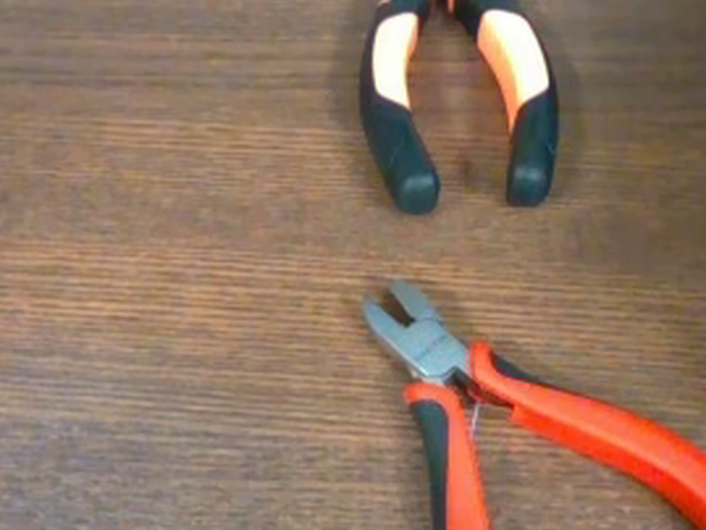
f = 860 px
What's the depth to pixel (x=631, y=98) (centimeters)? 25.3cm
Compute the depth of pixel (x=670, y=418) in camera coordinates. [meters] 0.199m
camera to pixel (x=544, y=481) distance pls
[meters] 0.192m
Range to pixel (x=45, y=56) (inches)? 10.7in
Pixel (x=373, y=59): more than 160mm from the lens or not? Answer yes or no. yes
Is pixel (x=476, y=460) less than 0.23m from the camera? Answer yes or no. yes
